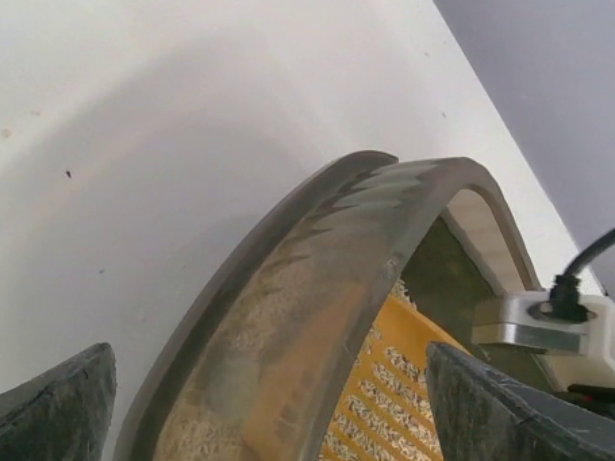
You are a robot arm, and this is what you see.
distance left right from fingers to the orange slotted scoop near (388,438)? Round it.
2 inches to the right
From the camera, how far is the orange slotted scoop near (388,438)? Round it.
around 10 inches
